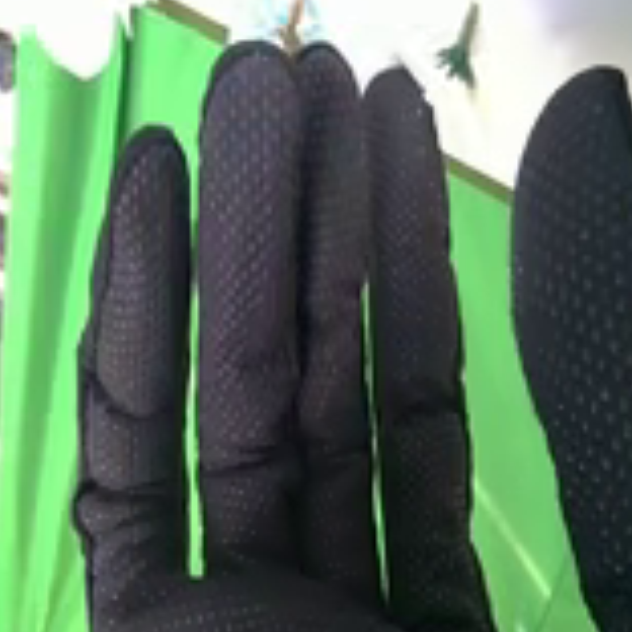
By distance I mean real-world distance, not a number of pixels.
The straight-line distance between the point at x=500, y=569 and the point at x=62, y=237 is 1274 mm.
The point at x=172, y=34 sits 1107 mm from the camera.
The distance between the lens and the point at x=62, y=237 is 1154 mm.
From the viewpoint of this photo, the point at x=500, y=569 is 1270 mm away.
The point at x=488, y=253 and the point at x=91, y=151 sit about 1009 mm from each other.
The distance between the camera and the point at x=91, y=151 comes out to 1147 mm.
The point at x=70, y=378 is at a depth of 1165 mm.
